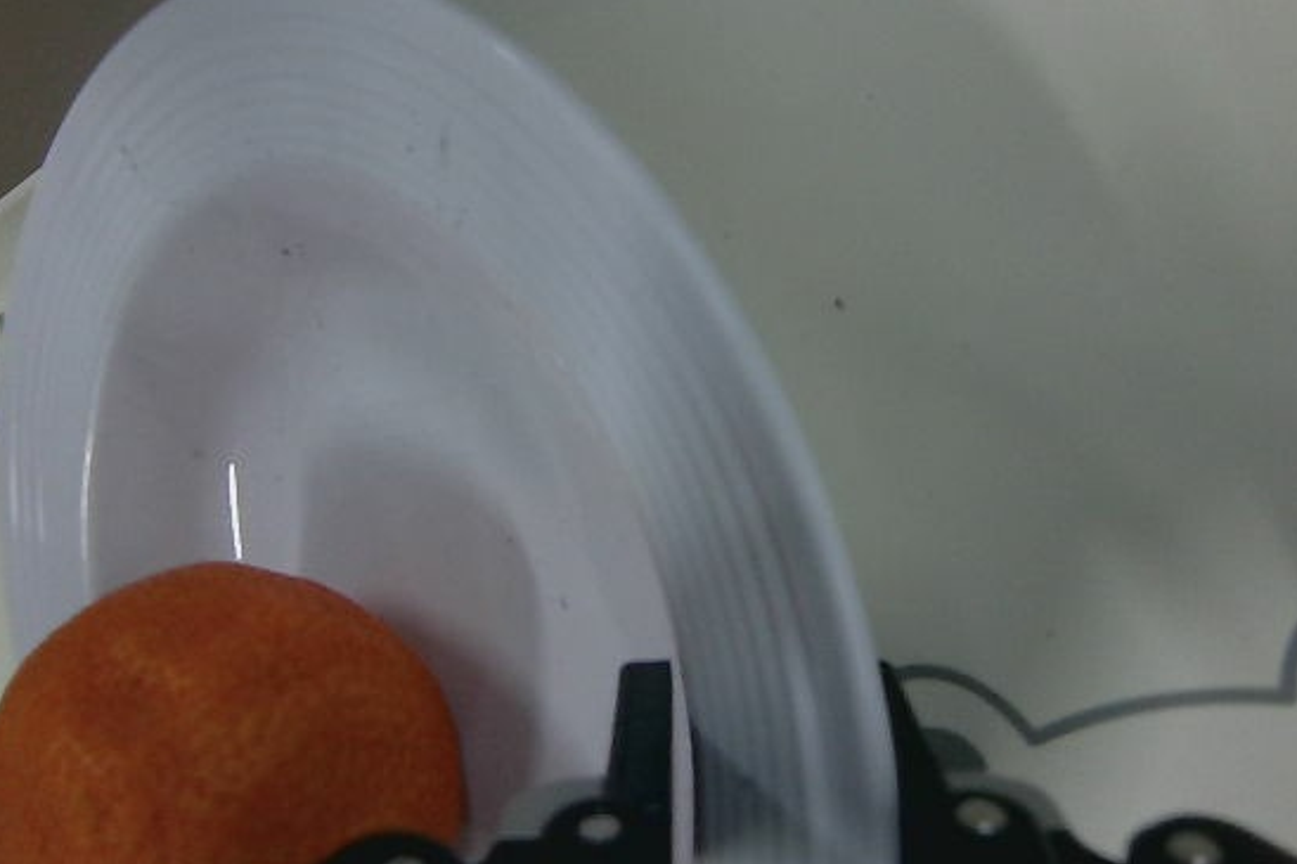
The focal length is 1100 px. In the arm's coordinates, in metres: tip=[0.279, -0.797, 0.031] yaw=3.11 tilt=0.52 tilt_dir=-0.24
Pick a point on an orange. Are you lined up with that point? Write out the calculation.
Orange: at (216, 734)
Where the gripper would land: (754, 733)
Offset right in the image ≈ -0.071 m
Offset up in the image ≈ 0.000 m
Image right, in the arm's axes = (cos(yaw), sin(yaw)) = (cos(3.11), sin(3.11)) = (-1.000, 0.032)
Image up, in the arm's axes = (-sin(yaw), cos(yaw)) = (-0.032, -1.000)
Move = offset right · image right + offset up · image up = -0.071 · (-1.000, 0.032) + 0.000 · (-0.032, -1.000) = (0.071, -0.002) m
New position = tip + move = (0.279, -0.797) + (0.071, -0.002) = (0.350, -0.799) m
Length of the move = √(0.071² + (-0.002)²) = 0.071 m
Lined up (within 0.02 m)? 0.071 ≥ 0.02, so no
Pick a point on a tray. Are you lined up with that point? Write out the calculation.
Tray: at (1092, 195)
Where the gripper would land: (754, 733)
Offset right in the image ≈ 0.045 m
Offset up in the image ≈ 0.076 m
Image right, in the arm's axes = (cos(yaw), sin(yaw)) = (cos(3.11), sin(3.11)) = (-1.000, 0.032)
Image up, in the arm's axes = (-sin(yaw), cos(yaw)) = (-0.032, -1.000)
Move = offset right · image right + offset up · image up = 0.045 · (-1.000, 0.032) + 0.076 · (-0.032, -1.000) = (-0.047, -0.075) m
New position = tip + move = (0.279, -0.797) + (-0.047, -0.075) = (0.232, -0.872) m
Length of the move = √((-0.047)² + (-0.075)²) = 0.089 m
Lined up (within 0.02 m)? 0.089 ≥ 0.02, so no
